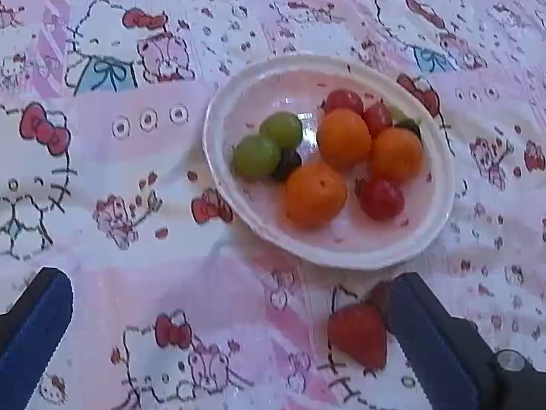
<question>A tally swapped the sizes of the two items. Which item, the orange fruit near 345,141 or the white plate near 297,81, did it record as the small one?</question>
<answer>The white plate</answer>
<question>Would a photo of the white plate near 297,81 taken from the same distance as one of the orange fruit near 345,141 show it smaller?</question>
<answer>No</answer>
